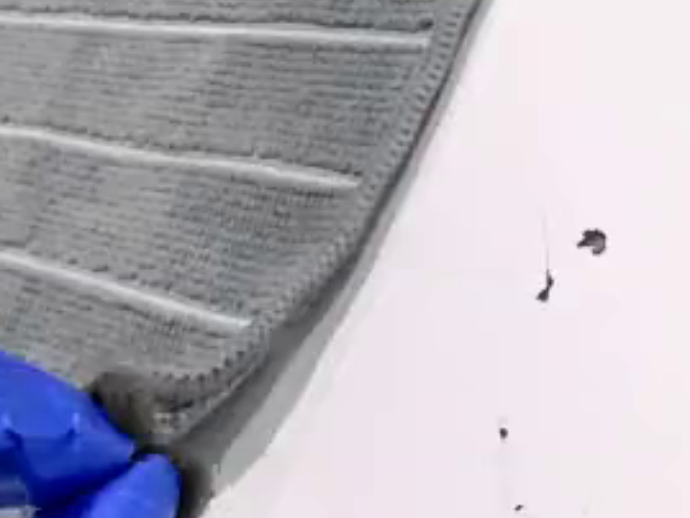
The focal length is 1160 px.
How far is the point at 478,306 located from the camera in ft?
0.511

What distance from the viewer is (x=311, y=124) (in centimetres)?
18.0

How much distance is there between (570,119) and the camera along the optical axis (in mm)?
161

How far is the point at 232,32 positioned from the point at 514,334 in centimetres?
7.7

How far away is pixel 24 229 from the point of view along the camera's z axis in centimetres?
19.7

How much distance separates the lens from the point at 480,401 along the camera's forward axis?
150mm

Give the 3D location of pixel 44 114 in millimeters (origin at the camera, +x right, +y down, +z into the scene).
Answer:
(-54, -26, 209)

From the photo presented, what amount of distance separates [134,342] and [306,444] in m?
0.032

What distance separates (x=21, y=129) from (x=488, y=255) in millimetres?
96

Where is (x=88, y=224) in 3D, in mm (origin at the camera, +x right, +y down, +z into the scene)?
(-42, -6, 189)

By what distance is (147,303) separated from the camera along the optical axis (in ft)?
0.571

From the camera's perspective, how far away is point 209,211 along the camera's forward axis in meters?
0.178

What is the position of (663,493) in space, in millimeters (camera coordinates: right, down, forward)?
(36, 27, 134)

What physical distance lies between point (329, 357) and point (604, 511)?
4.5cm

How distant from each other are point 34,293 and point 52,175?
23 mm

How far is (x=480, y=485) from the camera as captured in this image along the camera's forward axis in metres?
0.144

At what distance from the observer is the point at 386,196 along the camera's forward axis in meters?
0.170

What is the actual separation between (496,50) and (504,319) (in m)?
0.042
